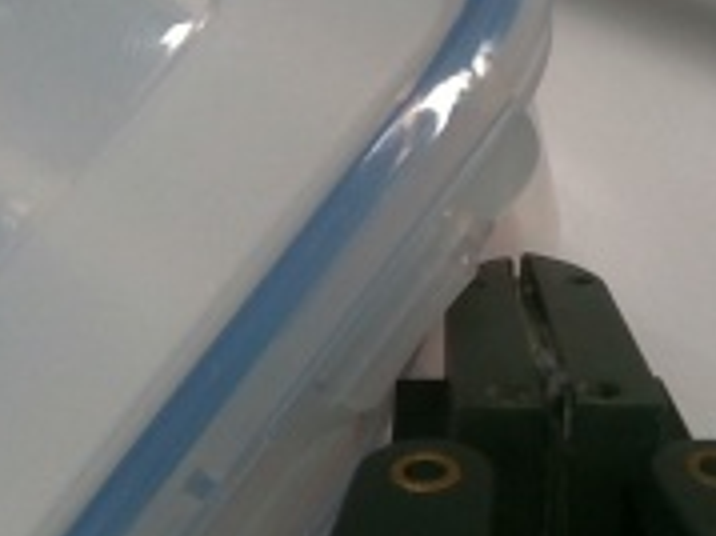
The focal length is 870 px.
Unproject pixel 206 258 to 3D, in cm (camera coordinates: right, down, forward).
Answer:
(-2.6, -0.2, 15.8)

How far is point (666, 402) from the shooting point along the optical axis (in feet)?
0.251

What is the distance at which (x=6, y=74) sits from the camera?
193mm

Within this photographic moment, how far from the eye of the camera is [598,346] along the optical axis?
0.086 metres

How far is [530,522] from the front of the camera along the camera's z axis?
0.077 m

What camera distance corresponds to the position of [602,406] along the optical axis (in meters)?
0.076

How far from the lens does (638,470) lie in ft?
0.248

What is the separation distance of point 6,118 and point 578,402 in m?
0.151

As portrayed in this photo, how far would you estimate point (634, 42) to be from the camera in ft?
0.519

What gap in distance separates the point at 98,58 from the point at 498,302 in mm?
118

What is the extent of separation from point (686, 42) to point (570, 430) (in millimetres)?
105

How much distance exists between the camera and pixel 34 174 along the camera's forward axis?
0.180 meters

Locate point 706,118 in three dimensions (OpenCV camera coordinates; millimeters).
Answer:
(61, -26, 148)

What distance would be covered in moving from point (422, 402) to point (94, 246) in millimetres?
99

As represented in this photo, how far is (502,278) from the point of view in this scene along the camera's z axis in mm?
120

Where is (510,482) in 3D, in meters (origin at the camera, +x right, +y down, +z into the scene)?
(0.014, 0.019, 0.078)
